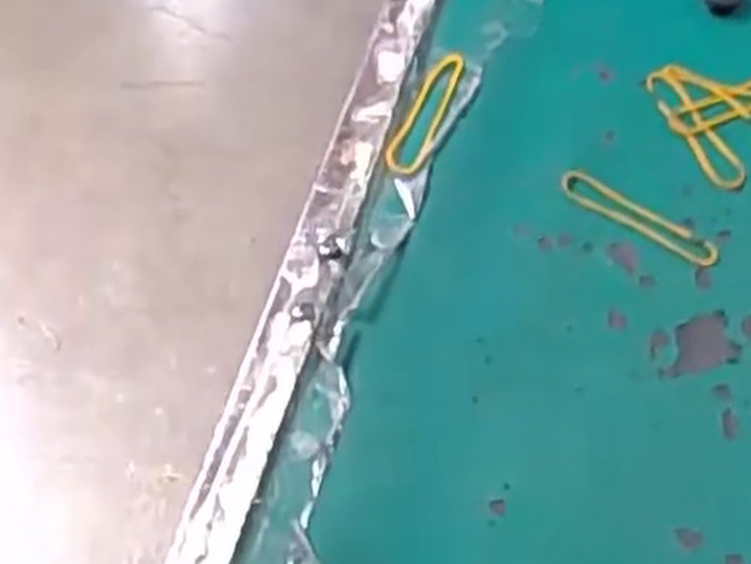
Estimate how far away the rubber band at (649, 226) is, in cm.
40.6
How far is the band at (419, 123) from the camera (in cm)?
42.5
